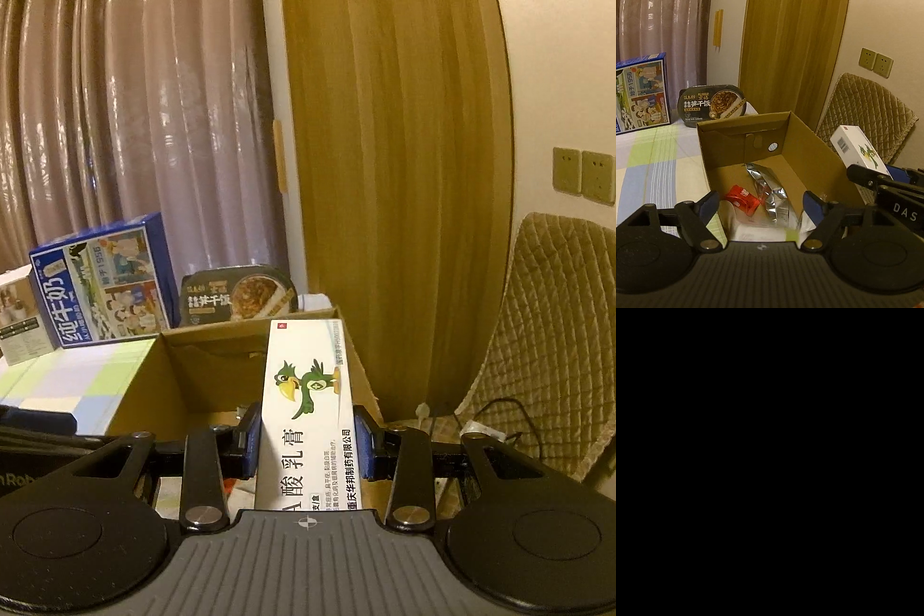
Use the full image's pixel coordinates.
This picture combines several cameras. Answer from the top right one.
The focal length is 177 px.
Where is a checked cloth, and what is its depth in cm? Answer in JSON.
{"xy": [635, 166], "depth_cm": 37.1}
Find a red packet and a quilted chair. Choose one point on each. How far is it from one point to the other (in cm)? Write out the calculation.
Red packet: pixel (742, 200), depth ≈ 32.6 cm
Quilted chair: pixel (867, 113), depth ≈ 63.6 cm
Offset across the image ≈ 53.7 cm
Depth offset = 63.6 - 32.6 = 31.0 cm
Total distance = √(offset across the image² + depth offset²) = √(53.7² + 31.0²) = 62.0 cm
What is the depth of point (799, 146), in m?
0.390
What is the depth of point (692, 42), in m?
1.081
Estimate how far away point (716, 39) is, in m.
0.816
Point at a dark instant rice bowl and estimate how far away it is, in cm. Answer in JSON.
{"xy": [713, 104], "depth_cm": 50.6}
